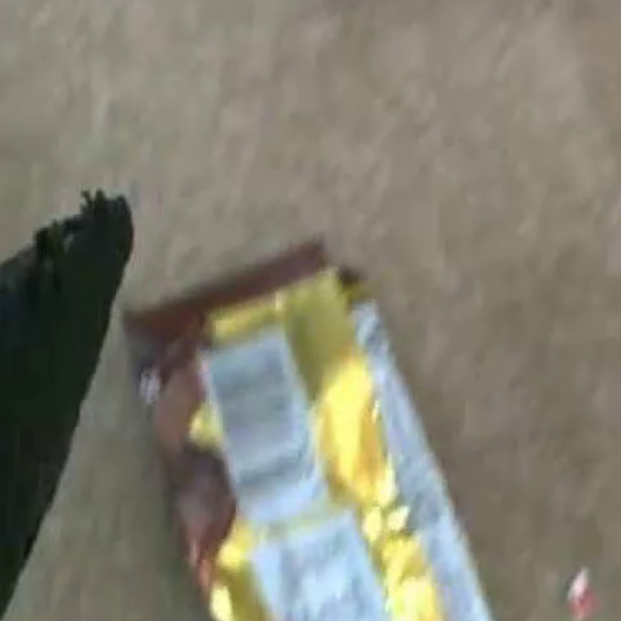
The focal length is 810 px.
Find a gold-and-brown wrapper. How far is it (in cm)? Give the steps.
Location: (329, 492)
Edge pixels: (200, 583), (445, 486)
Apparent size = √((445 − 200)² + (583 − 486)²) = 264 px
True size ≈ 6.7 cm
Depth = focal length × true size / apparent size = 810 × 6.7 / 264 = 20.6 cm
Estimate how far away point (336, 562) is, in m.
0.196
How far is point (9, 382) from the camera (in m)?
0.084
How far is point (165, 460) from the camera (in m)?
0.214
